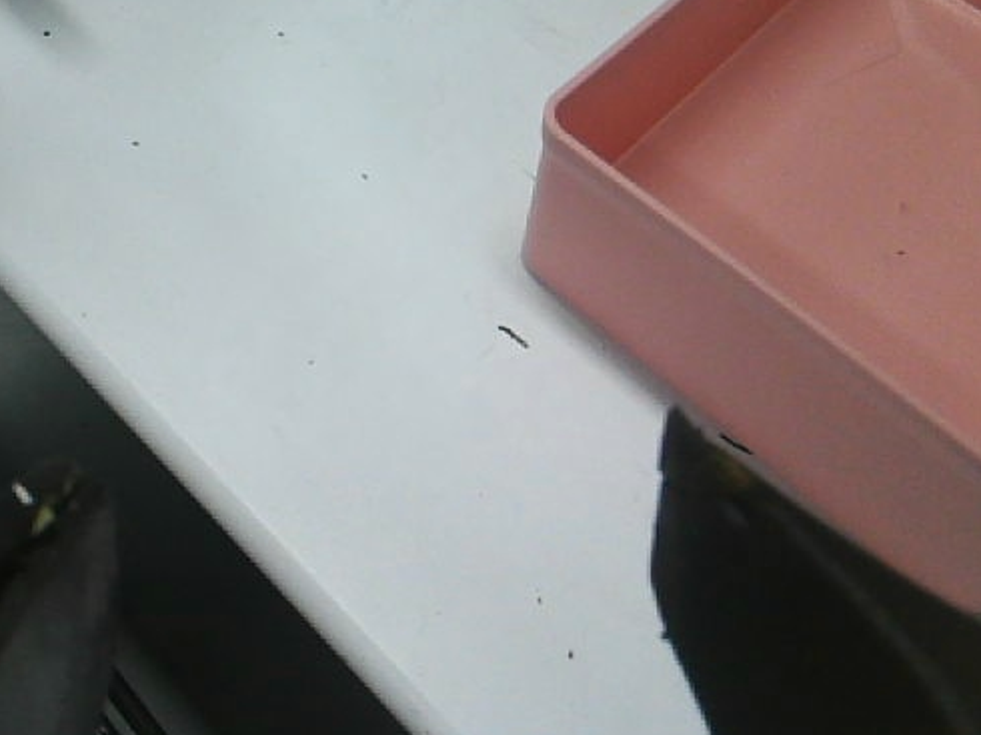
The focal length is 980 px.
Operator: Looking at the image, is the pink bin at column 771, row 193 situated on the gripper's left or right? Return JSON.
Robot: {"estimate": "right"}
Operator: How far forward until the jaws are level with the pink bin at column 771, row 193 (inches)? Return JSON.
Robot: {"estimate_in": 13.5}
